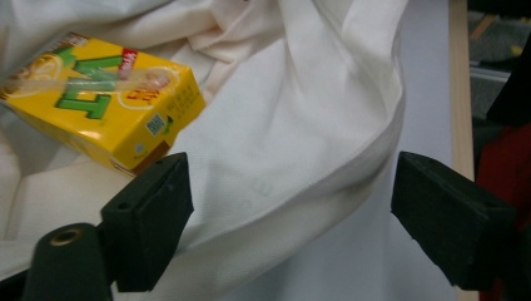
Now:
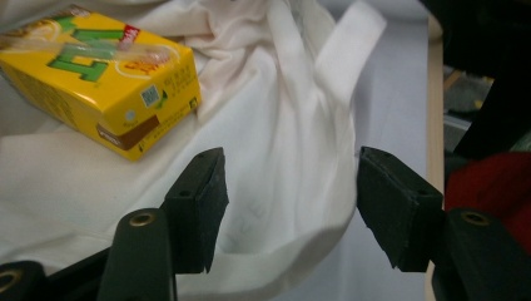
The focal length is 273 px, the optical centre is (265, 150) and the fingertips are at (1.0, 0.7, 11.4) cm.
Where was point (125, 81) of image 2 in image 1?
[129, 113]
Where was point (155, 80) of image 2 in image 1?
[158, 109]
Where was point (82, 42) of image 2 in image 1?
[83, 74]
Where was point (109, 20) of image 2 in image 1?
[106, 45]
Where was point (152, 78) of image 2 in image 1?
[154, 107]
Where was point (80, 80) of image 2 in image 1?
[87, 119]
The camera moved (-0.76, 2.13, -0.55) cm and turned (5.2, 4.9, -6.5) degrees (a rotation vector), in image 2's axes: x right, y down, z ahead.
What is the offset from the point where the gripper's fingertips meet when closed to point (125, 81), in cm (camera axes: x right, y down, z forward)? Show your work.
Match in image 1: (129, 113)
Lens distortion: small
Without the rotation = (129, 113) rotated by (-5.2, -4.9, 6.5) degrees = (104, 120)
Parallax in y = 120 − 81 = 39 px
Pixels from centre = 120 − 150 = -30 px
Depth = (focal length × move down − pixels from centre × move ahead) ÷ parallax = (273 × 2.13 − (-30) × (-0.55)) ÷ 39 = (581.49 − 16.5) ÷ 39 = 564.99 ÷ 39 = 14.5 cm
Right of the camera = (x − centre x) × depth ÷ focal length = (125 − 265) × 14.5 ÷ 273 = -7.4 cm
Down from the camera = (y − centre y) × depth ÷ focal length = (81 − 150) × 14.5 ÷ 273 = -3.7 cm
From the fingertips = (right, down, depth) − fingertips = (-7.4, -3.7, 14.5) − (1.0, 0.7, 11.4) = (-8.4, -4.4, 3.1) cm
Would closing now pinch that exact spot? no
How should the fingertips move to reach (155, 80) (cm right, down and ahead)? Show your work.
Match in image 1: (158, 109)
Lens distortion: small
Without the rotation = (158, 109) rotated by (-5.2, -4.9, 6.5) degrees = (136, 120)
Parallax in y = 120 − 80 = 40 px
Pixels from centre = 120 − 150 = -30 px
Depth = (focal length × move down − pixels from centre × move ahead) ÷ parallax = (273 × 2.13 − (-30) × (-0.55)) ÷ 40 = (581.49 − 16.5) ÷ 40 = 564.99 ÷ 40 = 14.1 cm
Right of the camera = (x − centre x) × depth ÷ focal length = (155 − 265) × 14.1 ÷ 273 = -5.7 cm
Down from the camera = (y − centre y) × depth ÷ focal length = (80 − 150) × 14.1 ÷ 273 = -3.6 cm
From the fingertips = (right, down, depth) − fingertips = (-5.7, -3.6, 14.1) − (1.0, 0.7, 11.4) = (-6.7, -4.3, 2.7) cm
Would closing now pinch that exact spot? no
